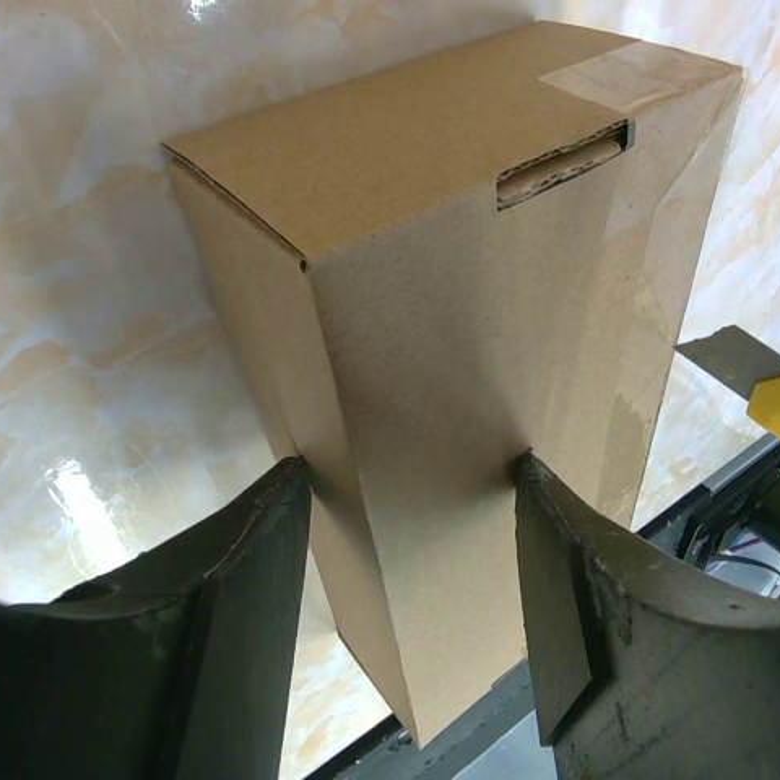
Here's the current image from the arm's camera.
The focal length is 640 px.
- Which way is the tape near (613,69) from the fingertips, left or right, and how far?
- 1.4 inches right, roughly.
